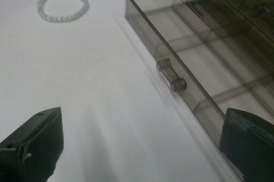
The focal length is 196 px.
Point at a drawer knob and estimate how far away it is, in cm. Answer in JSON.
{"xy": [171, 77], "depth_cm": 17.5}
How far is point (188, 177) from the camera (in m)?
0.142
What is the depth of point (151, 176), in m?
0.141
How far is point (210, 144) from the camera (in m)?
0.156
